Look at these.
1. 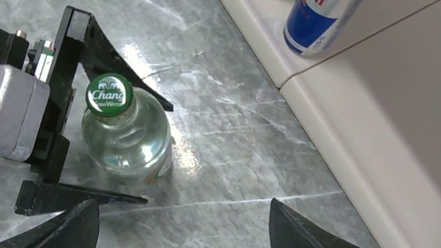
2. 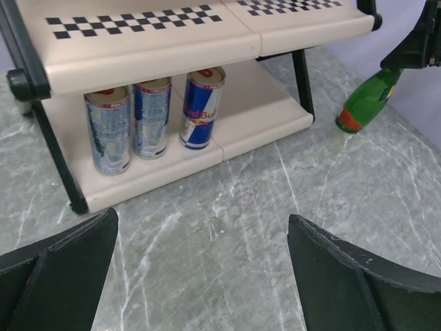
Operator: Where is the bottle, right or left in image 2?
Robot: Right
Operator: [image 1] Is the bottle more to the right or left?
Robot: Left
